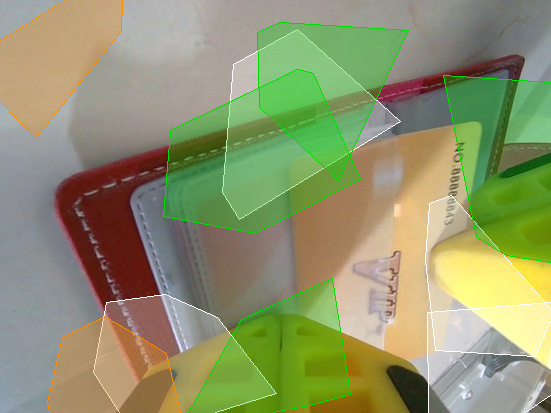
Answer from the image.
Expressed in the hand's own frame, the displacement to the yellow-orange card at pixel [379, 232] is 2.6 cm to the right, 2.6 cm up and 1.0 cm forward.
